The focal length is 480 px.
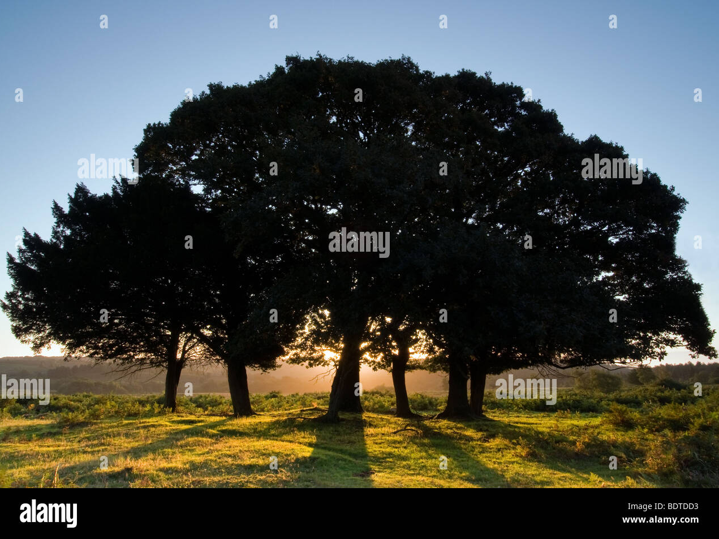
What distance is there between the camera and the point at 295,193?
17248 millimetres

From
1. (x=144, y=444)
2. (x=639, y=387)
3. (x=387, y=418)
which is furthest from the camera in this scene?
(x=639, y=387)

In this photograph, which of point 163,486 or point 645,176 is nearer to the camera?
point 163,486

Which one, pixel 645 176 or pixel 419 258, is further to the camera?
pixel 645 176

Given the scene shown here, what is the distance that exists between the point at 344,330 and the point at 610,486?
999cm

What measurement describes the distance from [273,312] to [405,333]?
17.6ft

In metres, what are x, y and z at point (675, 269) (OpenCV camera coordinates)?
(15.23, 0.00, 23.18)

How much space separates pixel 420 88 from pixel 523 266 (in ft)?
36.8

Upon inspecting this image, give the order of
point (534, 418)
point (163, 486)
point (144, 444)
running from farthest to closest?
point (534, 418)
point (144, 444)
point (163, 486)

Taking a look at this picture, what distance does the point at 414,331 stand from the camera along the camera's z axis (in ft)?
62.9

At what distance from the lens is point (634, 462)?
14444mm

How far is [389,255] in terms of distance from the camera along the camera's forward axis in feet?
58.7

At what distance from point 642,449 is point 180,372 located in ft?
101

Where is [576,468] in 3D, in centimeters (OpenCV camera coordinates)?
(658, 602, 1461)

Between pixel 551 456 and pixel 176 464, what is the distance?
39.7 feet

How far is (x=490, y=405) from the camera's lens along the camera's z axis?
47417 mm

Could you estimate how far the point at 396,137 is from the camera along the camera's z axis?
779 inches

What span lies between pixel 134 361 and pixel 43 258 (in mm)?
8765

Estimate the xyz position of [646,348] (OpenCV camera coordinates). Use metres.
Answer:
(12.82, 3.51, 21.51)

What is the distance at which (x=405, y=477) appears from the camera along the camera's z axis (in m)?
12.1

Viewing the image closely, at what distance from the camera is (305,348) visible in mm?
21952

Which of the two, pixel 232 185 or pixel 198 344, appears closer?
pixel 232 185

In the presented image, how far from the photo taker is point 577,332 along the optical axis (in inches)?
659
